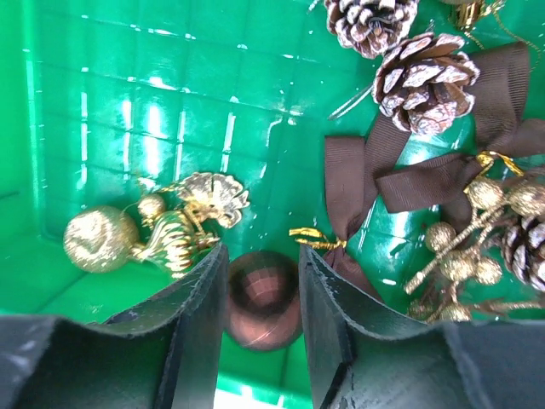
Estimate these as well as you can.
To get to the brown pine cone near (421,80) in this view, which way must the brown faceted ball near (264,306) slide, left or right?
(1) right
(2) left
1

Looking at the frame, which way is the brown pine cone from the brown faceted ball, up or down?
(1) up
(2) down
1

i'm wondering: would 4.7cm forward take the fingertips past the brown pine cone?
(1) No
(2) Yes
2

